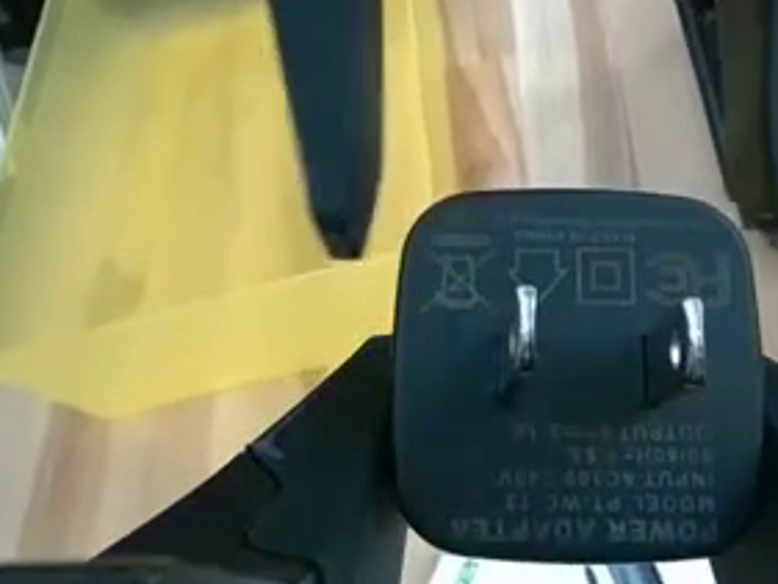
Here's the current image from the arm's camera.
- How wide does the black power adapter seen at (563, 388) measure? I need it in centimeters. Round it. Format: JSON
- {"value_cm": 3}
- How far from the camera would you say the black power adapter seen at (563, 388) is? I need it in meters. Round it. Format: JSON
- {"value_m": 0.08}
